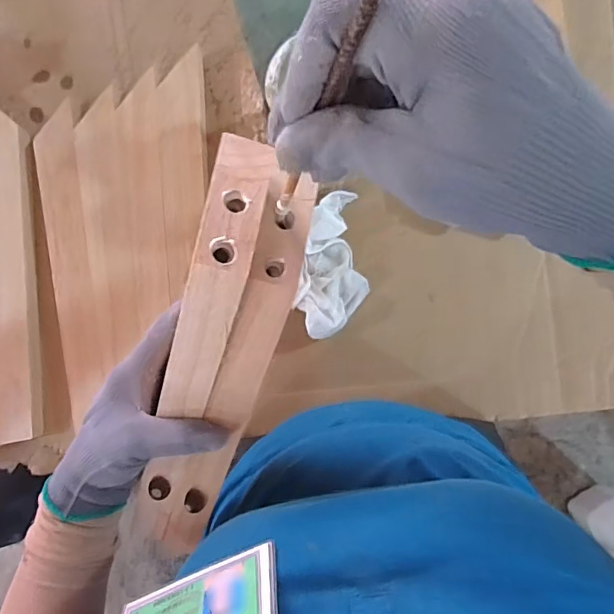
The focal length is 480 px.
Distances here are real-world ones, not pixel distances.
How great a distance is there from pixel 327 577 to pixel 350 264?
16.92 inches

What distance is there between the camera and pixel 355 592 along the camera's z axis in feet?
0.737

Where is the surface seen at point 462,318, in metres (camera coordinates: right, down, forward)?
(0.186, 0.019, 0.614)

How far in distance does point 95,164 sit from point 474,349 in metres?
0.523

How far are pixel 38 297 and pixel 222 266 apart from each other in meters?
0.491

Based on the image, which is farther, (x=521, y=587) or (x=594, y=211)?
(x=521, y=587)

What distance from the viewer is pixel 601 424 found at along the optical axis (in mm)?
1339

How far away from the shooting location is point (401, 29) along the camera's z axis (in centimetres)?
15.2

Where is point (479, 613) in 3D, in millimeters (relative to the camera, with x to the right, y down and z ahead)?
(75, 136, 205)

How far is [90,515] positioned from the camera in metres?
0.312

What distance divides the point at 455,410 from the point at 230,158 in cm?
46.5

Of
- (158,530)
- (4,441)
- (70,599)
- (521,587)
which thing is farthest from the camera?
(4,441)

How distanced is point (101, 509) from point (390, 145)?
30.0 cm

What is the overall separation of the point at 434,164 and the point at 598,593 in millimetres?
192

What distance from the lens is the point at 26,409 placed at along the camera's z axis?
585 mm

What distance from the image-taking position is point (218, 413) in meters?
0.295

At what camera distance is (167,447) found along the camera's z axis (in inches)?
11.11

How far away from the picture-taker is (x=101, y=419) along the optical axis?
29.8 cm

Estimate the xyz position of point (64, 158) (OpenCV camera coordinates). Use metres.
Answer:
(-0.304, -0.182, 0.604)

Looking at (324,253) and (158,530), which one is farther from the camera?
(324,253)

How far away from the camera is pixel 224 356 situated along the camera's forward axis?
0.905ft

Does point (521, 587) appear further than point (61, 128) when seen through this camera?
No

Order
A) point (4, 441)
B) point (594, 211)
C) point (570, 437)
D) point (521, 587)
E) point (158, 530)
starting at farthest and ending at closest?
point (570, 437) > point (4, 441) > point (158, 530) > point (521, 587) > point (594, 211)
